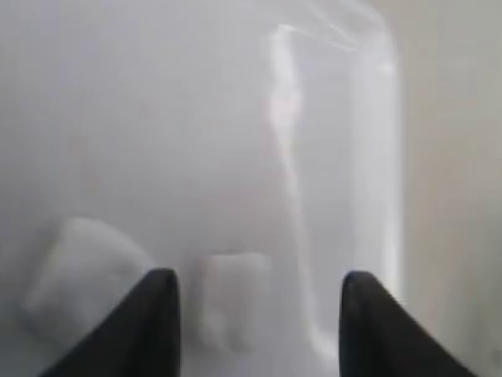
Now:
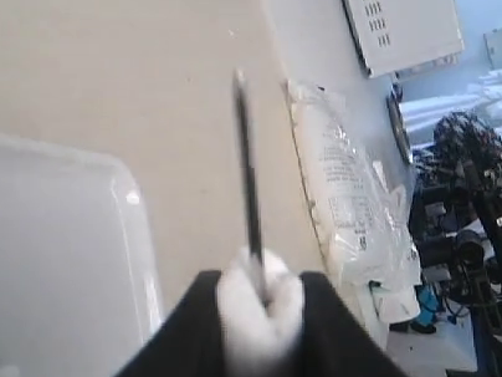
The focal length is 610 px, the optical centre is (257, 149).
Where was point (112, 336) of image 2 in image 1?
[352, 235]
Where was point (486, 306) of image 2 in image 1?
out of view
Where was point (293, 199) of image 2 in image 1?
out of view
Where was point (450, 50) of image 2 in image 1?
out of view
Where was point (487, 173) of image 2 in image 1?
out of view
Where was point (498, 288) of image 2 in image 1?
out of view
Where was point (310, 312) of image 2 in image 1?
on the gripper
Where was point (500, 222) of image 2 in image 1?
out of view
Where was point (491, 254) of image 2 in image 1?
out of view
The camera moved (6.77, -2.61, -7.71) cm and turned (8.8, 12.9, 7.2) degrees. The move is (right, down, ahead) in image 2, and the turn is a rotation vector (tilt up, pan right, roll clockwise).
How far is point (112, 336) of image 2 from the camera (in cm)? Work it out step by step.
Same point in image 1: (352, 235)
Lens distortion: small
With the camera's turn undone = (352, 235) rotated by (-8.8, -12.9, -7.2) degrees = (231, 328)
Shift in x = 231 - 112 = 119 px
Pixels from centre = 231 - 257 = -26 px
Depth = (focal length * move right - pixels from centre * move ahead) / shift = (610 * 6.77 - (-26) * (-7.71)) / 119 = (4129.7 - 200.46) / 119 = 3929.24 / 119 = 33.0 cm
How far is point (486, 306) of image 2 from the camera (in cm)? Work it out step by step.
Same point in image 1: out of view, so can't triangulate
Depth by eye ≈ 145.3 cm
